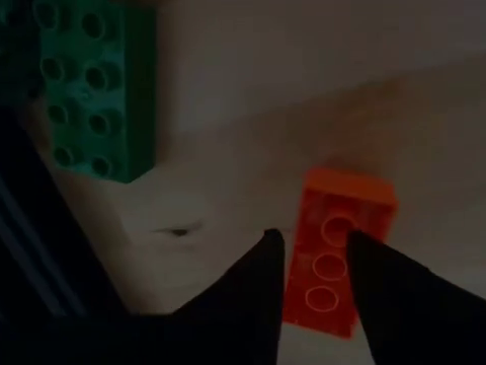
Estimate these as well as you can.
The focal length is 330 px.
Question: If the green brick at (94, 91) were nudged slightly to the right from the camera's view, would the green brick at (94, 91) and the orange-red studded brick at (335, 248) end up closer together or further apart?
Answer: closer together

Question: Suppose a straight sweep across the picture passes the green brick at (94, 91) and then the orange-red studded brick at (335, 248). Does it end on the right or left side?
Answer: right

